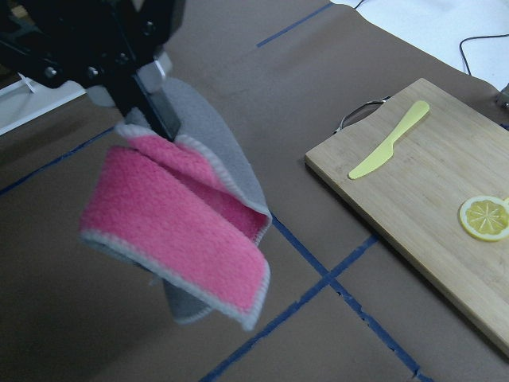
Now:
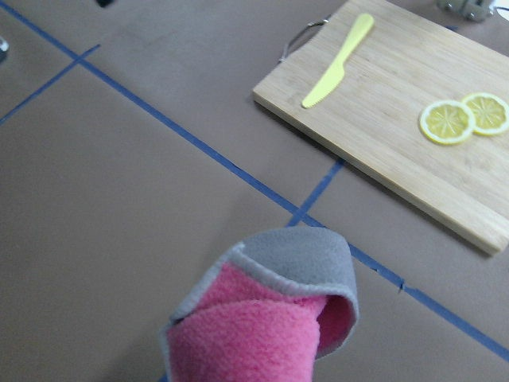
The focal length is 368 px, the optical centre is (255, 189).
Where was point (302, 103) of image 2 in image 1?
[349, 173]
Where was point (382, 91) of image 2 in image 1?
[428, 176]
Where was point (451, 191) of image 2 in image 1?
[481, 287]
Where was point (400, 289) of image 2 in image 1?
[414, 374]
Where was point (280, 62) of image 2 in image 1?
[335, 132]
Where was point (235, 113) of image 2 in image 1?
[286, 172]
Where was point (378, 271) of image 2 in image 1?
[395, 352]
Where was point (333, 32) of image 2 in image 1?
[389, 113]
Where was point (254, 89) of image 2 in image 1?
[306, 153]
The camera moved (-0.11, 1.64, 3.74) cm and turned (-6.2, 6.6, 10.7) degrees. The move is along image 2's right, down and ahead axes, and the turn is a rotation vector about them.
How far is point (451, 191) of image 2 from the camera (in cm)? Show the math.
Same point in image 1: (481, 287)
Lens distortion: small
Without the rotation = (481, 287) rotated by (6.2, -6.6, -10.7) degrees = (433, 205)
Shift in x = 433 − 451 = -18 px
Pixels from centre = 433 − 255 = 178 px
Depth = (focal length × move right − pixels from centre × move ahead) / shift = (368 × (-0.11) − 178 × 3.74) / (-18) = (-40.48 − 665.72) / (-18) = -706.2 / (-18) = 39.2 cm
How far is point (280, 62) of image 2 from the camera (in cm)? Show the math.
Same point in image 1: (335, 132)
Lens distortion: small
Without the rotation = (335, 132) rotated by (6.2, -6.6, -10.7) degrees = (277, 82)
Shift in y = 82 − 62 = 20 px
Pixels from centre = 82 − 189 = -107 px
Depth = (focal length × move down − pixels from centre × move ahead) / shift = (368 × 1.64 − (-107) × 3.74) / 20 = (603.52 − (-400.18)) / 20 = 1003.7 / 20 = 50.2 cm
